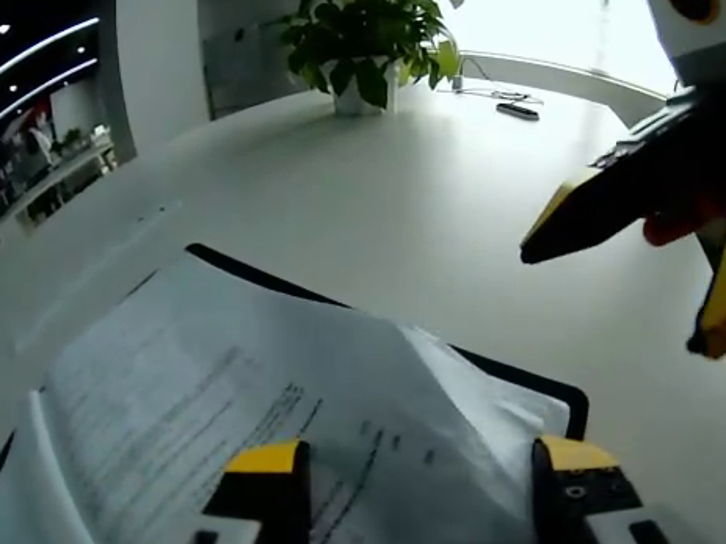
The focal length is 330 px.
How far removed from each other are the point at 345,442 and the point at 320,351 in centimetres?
5.1

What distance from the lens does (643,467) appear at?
0.286ft

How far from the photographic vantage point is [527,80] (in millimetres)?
1614

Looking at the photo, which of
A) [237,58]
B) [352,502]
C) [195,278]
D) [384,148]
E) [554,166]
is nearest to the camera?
[352,502]

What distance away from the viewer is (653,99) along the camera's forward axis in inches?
46.73

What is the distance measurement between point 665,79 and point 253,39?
3.139 metres

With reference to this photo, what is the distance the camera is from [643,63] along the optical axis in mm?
1132

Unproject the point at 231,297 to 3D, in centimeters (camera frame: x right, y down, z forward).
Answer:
(-8.7, 1.5, 20.6)

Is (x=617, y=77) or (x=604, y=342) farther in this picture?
(x=617, y=77)

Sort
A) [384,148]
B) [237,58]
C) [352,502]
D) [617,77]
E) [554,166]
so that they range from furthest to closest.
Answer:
[237,58], [617,77], [384,148], [554,166], [352,502]

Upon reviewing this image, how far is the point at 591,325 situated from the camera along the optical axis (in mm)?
159

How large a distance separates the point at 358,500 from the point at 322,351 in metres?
0.076

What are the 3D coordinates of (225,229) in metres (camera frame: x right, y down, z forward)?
(-0.131, -0.041, 0.292)

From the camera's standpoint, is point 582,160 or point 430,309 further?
point 582,160

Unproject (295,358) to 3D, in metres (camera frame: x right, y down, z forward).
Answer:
(-0.034, 0.042, 0.158)

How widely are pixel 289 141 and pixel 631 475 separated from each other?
22.82 inches

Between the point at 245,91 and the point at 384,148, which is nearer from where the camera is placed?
the point at 384,148

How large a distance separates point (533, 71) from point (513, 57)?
0.163 meters

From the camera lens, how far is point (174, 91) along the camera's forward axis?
2.048 metres

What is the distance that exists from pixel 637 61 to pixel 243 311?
2323 millimetres

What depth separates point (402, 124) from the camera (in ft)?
1.775

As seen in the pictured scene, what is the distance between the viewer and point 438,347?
15.4 centimetres

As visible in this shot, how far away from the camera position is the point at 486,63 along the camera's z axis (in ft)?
5.553
